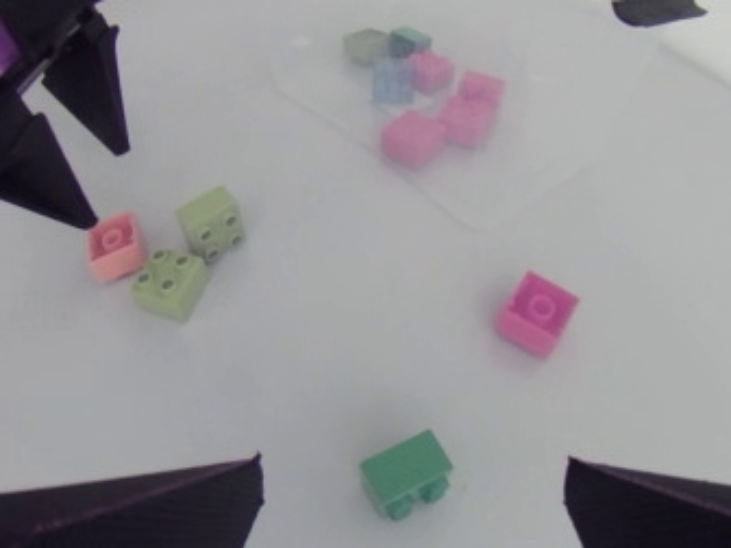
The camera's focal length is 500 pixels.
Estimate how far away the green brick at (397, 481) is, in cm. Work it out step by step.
True size ~ 3.3 cm
Opposite edges: (368, 496), (446, 457)
Size in pixels = sqrt((446 - 368)**2 + (496 - 457)**2) = 87 px
Distance = focal length * true size / size in pixels = 500 * 3.3 / 87 = 19.0 cm
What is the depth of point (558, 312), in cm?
24.7
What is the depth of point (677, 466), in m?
0.226
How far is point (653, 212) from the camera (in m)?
0.322
